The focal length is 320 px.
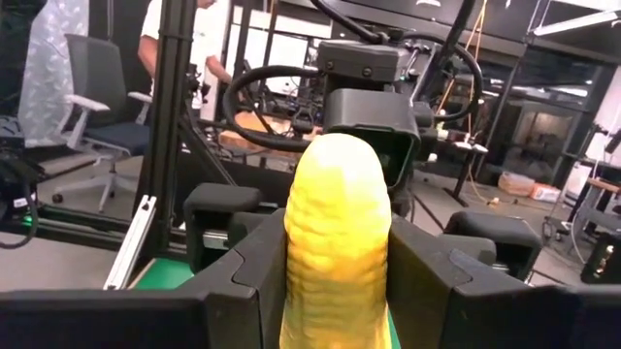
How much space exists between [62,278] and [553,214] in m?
5.106

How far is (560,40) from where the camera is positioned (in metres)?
4.098

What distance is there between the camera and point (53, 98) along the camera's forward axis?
2.511 meters

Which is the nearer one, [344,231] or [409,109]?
[344,231]

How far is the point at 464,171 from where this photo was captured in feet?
14.051

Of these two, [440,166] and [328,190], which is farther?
[440,166]

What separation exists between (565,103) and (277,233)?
5.746 metres

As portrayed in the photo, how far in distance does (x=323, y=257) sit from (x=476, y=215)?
0.118 metres

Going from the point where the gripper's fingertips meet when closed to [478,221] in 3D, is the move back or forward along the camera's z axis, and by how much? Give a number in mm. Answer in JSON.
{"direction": "forward", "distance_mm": 54}

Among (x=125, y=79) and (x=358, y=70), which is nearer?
(x=358, y=70)

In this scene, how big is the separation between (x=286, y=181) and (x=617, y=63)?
203.34 inches

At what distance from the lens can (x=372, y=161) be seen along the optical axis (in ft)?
0.304

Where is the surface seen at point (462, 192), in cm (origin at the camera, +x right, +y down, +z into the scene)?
(218.7, 26.0, 446.8)

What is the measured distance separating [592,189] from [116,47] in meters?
4.501

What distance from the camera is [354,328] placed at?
8.9cm

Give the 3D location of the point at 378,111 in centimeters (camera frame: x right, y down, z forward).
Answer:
(3.6, -3.2, 16.0)

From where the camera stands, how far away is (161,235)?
0.495m

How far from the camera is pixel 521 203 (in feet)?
14.756

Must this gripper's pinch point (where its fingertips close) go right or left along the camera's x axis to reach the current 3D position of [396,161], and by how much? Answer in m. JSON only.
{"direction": "right", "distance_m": 0.036}

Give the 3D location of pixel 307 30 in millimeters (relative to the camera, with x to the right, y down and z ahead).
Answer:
(-17, -1715, 3754)

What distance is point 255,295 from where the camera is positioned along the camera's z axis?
0.194 feet

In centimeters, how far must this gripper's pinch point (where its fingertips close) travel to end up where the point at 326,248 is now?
2.5

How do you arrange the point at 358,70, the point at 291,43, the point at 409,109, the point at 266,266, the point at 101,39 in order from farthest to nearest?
1. the point at 291,43
2. the point at 101,39
3. the point at 358,70
4. the point at 409,109
5. the point at 266,266

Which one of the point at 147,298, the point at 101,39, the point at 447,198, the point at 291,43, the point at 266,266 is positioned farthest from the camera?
the point at 447,198

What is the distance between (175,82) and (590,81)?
575.8 centimetres

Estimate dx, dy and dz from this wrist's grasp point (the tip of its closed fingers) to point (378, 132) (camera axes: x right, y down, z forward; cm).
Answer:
(2.4, -3.9, 4.7)

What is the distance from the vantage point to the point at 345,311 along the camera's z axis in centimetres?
8.8
